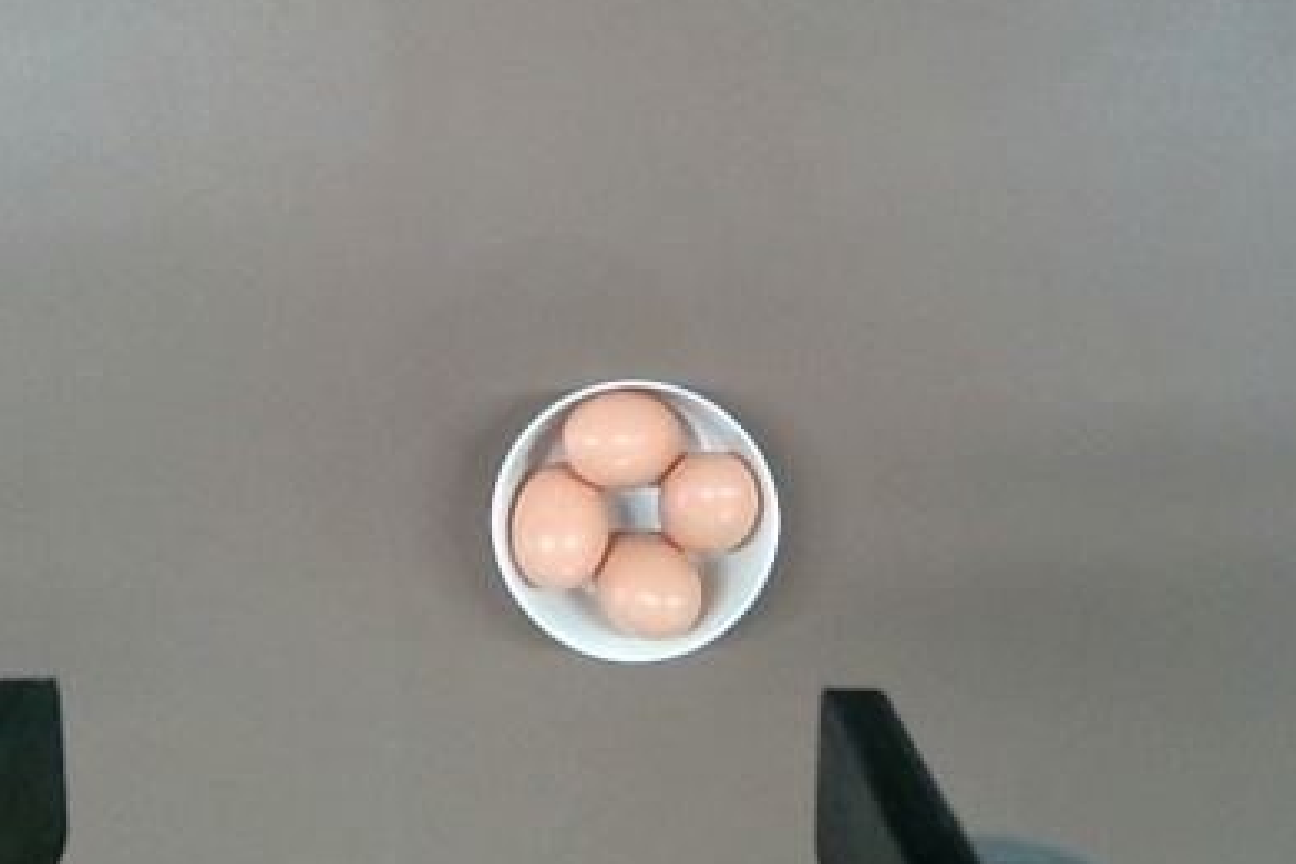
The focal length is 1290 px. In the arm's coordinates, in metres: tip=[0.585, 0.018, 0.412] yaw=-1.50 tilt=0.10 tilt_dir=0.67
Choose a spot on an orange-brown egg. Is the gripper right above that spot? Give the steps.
Orange-brown egg: at (649, 589)
Going straight down, the gripper lands at: (555, 348)
Offset right in the image ≈ 0.039 m
Offset up in the image ≈ -0.094 m
Image right, in the arm's axes = (cos(yaw), sin(yaw)) = (cos(-1.50), sin(-1.50)) = (0.071, -0.997)
Image up, in the arm's axes = (-sin(yaw), cos(yaw)) = (0.997, 0.071)
Move = offset right · image right + offset up · image up = 0.039 · (0.071, -0.997) + (-0.094) · (0.997, 0.071) = (-0.091, -0.046) m
Target = tip + move = (0.585, 0.018) + (-0.091, -0.046) = (0.494, -0.028) m
Length of the move = √((-0.091)² + (-0.046)²) = 0.102 m
Lined up (within 0.02 m)? 0.102 ≥ 0.02, so no
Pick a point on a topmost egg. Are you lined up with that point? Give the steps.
Topmost egg: at (619, 433)
Going straight down, the gripper lands at: (555, 348)
Offset right in the image ≈ 0.027 m
Offset up in the image ≈ -0.030 m
Image right, in the arm's axes = (cos(yaw), sin(yaw)) = (cos(-1.50), sin(-1.50)) = (0.071, -0.997)
Image up, in the arm's axes = (-sin(yaw), cos(yaw)) = (0.997, 0.071)
Move = offset right · image right + offset up · image up = 0.027 · (0.071, -0.997) + (-0.030) · (0.997, 0.071) = (-0.028, -0.029) m
Target = tip + move = (0.585, 0.018) + (-0.028, -0.029) = (0.557, -0.011) m
Length of the move = √((-0.028)² + (-0.029)²) = 0.040 m
Lined up (within 0.02 m)? 0.040 ≥ 0.02, so no
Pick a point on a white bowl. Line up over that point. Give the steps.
White bowl: at (569, 616)
Going straight down, the gripper lands at: (555, 348)
Offset right in the image ≈ 0.006 m
Offset up in the image ≈ -0.110 m
Image right, in the arm's axes = (cos(yaw), sin(yaw)) = (cos(-1.50), sin(-1.50)) = (0.071, -0.997)
Image up, in the arm's axes = (-sin(yaw), cos(yaw)) = (0.997, 0.071)
Move = offset right · image right + offset up · image up = 0.006 · (0.071, -0.997) + (-0.110) · (0.997, 0.071) = (-0.109, -0.014) m
Target = tip + move = (0.585, 0.018) + (-0.109, -0.014) = (0.476, 0.004) m
Length of the move = √((-0.109)² + (-0.014)²) = 0.110 m
Lined up already (within 0.02 m)? 0.110 ≥ 0.02, so no
